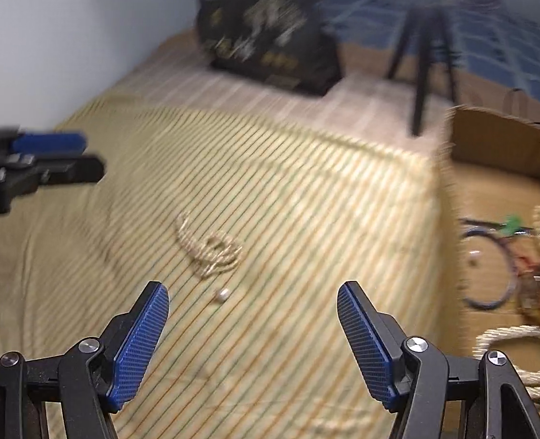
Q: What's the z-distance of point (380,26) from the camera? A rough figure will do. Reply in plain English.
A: About 542 millimeters from the camera.
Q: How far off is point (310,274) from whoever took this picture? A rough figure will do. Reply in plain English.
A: Point (310,274) sits about 223 millimeters away.
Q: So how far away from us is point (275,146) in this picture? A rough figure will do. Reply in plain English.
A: It's 312 millimeters away.
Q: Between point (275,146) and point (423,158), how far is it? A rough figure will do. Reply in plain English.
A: Looks like 157 millimeters.
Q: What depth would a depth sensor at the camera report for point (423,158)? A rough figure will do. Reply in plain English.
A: It's about 270 millimeters away.
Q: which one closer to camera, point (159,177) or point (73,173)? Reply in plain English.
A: Point (73,173) is in front.
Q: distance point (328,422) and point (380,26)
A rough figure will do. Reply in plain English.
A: Roughly 720 millimeters in a straight line.
